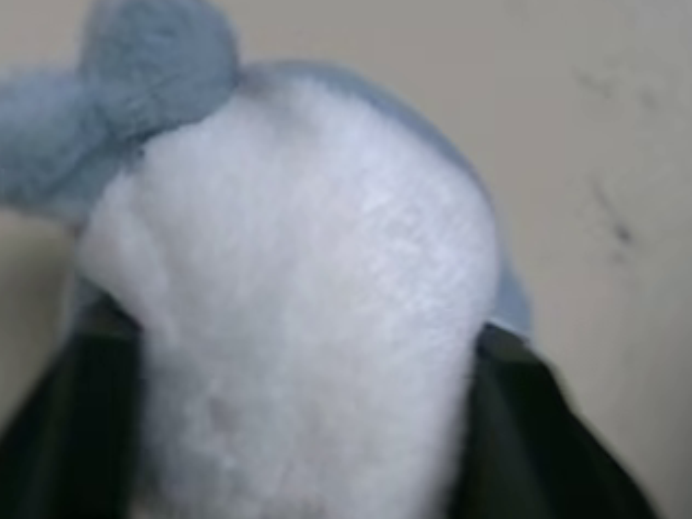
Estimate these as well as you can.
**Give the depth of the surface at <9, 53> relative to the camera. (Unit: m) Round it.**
0.21 m

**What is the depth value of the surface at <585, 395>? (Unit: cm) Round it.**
21 cm

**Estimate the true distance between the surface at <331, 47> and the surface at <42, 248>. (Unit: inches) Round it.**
4 in

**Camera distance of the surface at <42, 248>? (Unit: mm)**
188 mm

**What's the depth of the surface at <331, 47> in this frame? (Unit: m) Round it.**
0.25 m

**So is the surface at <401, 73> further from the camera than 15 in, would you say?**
no

